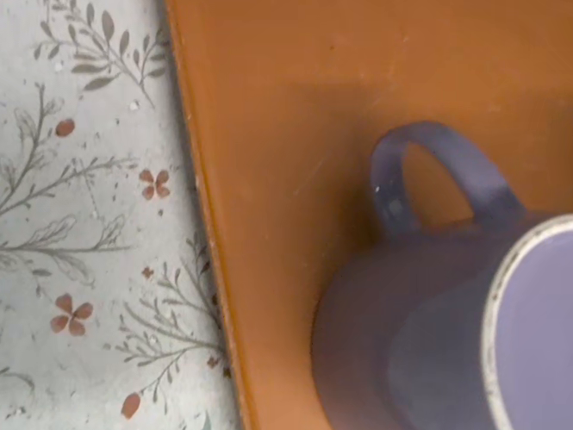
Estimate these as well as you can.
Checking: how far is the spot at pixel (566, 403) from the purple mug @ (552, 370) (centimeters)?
0.8 centimeters

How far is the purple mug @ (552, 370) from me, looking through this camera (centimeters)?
16.0 centimeters

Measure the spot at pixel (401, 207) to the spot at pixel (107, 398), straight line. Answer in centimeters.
12.7 centimeters

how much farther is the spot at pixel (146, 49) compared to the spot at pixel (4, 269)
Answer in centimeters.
3.5 centimeters

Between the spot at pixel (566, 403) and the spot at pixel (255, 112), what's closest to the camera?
the spot at pixel (566, 403)

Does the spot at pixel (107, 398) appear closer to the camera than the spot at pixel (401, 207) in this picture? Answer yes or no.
yes

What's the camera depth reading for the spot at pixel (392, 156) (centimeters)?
22.1 centimeters

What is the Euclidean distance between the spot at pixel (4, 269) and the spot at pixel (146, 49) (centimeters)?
9.6 centimeters

